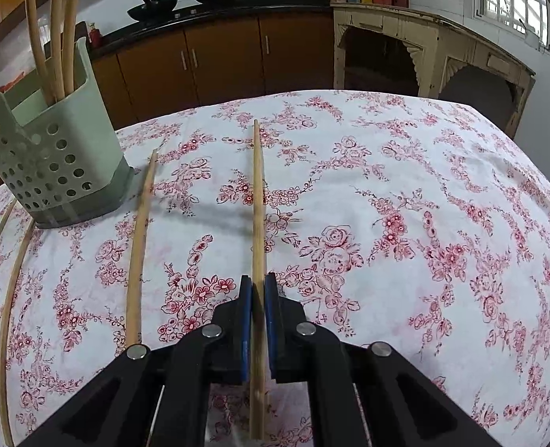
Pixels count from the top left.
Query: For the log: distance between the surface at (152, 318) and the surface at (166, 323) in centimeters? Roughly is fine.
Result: 1 centimeter
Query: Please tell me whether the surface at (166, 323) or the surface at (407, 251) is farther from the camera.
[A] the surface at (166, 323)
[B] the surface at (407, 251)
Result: [B]
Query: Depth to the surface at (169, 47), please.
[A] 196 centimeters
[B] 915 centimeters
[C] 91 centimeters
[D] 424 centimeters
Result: [C]
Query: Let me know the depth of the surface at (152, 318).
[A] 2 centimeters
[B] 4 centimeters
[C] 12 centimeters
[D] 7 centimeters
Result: [C]
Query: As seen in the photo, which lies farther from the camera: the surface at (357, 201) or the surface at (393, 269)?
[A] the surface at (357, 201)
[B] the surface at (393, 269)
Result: [A]
